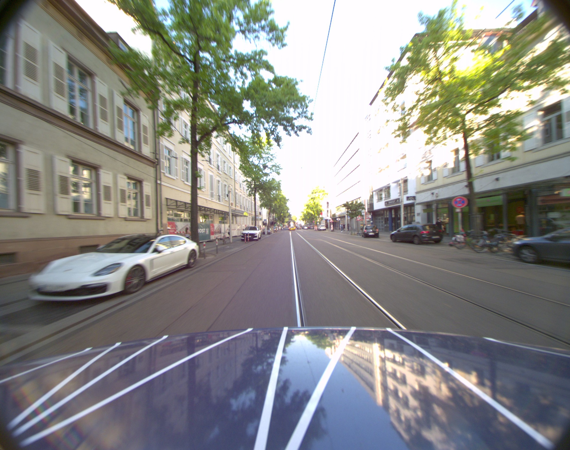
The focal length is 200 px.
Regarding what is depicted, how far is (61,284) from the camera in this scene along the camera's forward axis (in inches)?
166

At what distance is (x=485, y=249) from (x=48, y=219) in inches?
732

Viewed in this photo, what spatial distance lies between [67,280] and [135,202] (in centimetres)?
964

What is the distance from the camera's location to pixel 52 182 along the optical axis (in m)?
7.83

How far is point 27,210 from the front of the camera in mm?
7078

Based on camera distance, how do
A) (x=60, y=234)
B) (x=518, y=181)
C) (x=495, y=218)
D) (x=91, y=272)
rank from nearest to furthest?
(x=91, y=272) < (x=60, y=234) < (x=518, y=181) < (x=495, y=218)

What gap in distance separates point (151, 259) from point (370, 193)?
3513 cm

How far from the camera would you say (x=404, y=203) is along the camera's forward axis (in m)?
23.9

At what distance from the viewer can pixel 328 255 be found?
10609 millimetres

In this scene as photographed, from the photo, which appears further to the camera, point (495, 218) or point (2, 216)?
point (495, 218)

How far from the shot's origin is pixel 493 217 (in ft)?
49.8

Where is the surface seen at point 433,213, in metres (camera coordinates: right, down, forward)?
(13.92, -1.33, 18.86)

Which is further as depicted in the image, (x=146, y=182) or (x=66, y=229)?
(x=146, y=182)

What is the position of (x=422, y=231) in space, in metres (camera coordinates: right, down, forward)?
(9.40, 0.32, 13.76)

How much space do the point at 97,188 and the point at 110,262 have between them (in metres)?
7.10

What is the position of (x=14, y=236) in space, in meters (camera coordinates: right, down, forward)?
(-9.18, 0.30, 6.76)

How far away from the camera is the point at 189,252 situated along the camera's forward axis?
786cm

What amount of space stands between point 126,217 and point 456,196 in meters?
23.5

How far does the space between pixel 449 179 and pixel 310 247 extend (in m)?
13.4

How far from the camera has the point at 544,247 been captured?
668 cm

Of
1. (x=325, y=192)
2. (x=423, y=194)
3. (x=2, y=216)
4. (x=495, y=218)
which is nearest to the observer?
(x=2, y=216)

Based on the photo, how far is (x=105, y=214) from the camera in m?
10.1
